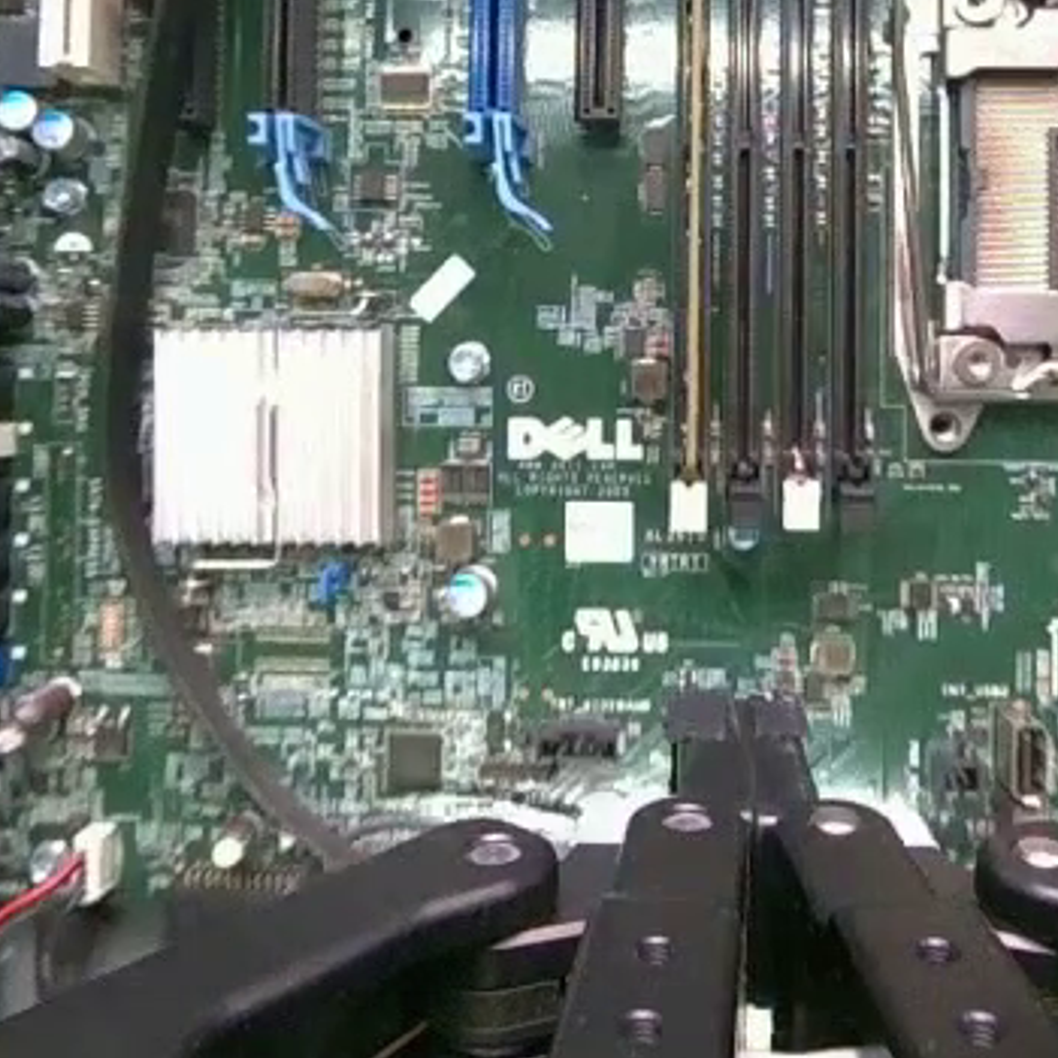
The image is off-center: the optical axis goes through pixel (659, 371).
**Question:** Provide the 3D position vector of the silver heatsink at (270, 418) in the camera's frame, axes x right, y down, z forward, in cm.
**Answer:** (-7.5, 0.9, 23.1)

